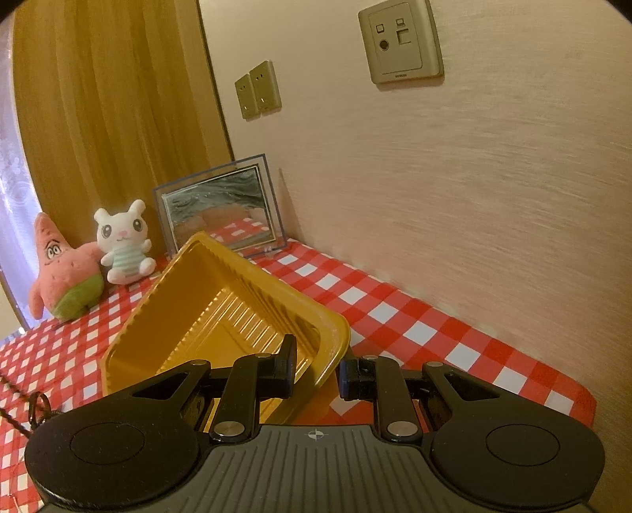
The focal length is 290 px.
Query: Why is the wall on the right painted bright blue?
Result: The wall on the right isn't bright blue; it is a pale beige.
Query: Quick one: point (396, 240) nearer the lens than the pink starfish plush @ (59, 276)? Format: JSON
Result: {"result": true}
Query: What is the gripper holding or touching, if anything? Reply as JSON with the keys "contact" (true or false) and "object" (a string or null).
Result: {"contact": true, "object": "yellow plastic basket"}
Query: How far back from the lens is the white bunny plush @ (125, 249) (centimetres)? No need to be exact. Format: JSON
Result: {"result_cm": 54}
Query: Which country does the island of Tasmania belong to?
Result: Australia
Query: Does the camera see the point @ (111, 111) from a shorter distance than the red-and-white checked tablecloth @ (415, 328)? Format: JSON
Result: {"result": false}
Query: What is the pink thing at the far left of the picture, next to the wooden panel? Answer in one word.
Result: Plush
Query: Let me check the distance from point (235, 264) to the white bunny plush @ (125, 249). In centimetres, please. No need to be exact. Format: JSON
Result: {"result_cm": 46}
